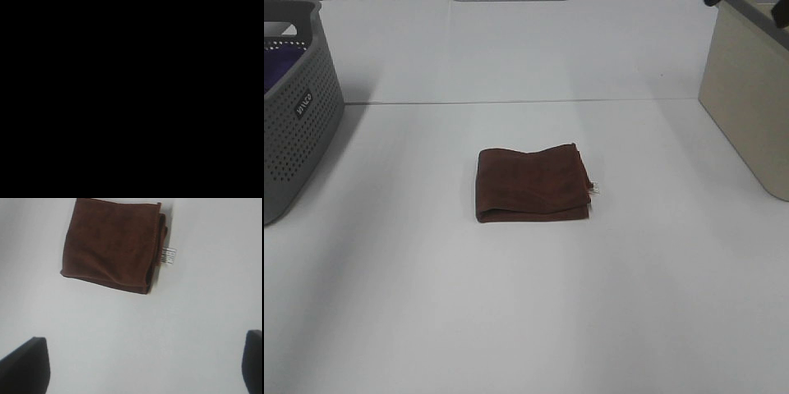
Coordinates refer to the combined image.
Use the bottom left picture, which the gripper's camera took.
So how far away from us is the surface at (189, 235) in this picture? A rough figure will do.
Approximately 42 centimeters
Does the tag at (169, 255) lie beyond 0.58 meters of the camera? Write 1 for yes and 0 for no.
0
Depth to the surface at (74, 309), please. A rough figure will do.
Approximately 49 centimeters
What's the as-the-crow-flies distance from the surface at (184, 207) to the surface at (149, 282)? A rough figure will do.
Approximately 13 centimeters
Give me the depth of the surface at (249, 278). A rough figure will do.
Approximately 39 centimeters
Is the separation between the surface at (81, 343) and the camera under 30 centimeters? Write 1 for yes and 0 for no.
0
